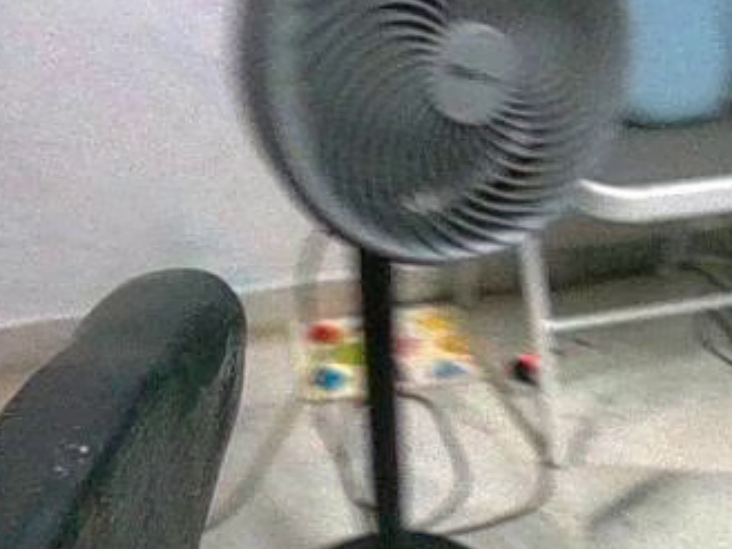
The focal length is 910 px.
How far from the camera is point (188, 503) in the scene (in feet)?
0.284

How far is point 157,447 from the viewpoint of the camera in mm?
75

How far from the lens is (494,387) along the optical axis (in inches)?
50.35

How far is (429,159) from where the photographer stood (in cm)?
56.8

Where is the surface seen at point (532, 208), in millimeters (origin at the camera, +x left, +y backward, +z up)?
(-111, -599, 44)

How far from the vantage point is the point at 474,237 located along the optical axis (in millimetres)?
593

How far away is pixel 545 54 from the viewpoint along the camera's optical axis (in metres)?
0.573

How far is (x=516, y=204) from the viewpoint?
1.960 feet

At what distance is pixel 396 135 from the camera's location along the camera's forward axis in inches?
21.82

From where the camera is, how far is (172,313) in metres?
0.088

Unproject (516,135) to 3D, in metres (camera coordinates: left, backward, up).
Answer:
(-0.098, -0.582, 0.091)

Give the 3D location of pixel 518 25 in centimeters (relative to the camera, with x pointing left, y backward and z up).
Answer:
(-9.5, -55.8, 15.5)

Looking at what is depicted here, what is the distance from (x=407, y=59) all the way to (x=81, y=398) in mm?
486
